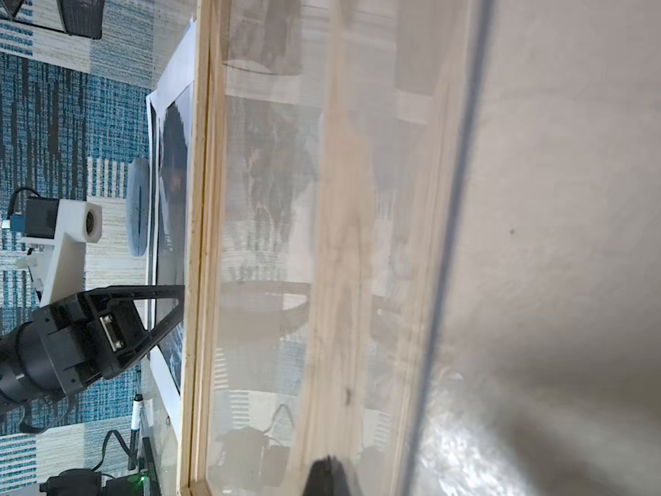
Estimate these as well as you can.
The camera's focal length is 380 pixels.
Input: Determine whether point column 226, row 197 is located at a distance greater than 0.5 metres from the camera. Reply YES or NO.
Output: NO.
Input: Ranking point column 407, row 85 and point column 660, row 94 by distance from the camera, which comes out farther?
Output: Point column 407, row 85.
Input: which of point column 358, row 320 and point column 413, row 132 does the camera see from farther away
Output: Point column 358, row 320.
Input: How much distance separates the camera from point column 462, row 316?
Output: Approx. 0.102 metres.
Input: Tell me the distance between point column 413, row 132 and point column 462, row 316.
Output: Approx. 0.056 metres.
Input: Point column 407, row 85 is how far from point column 660, row 94?
Output: Approx. 0.069 metres.
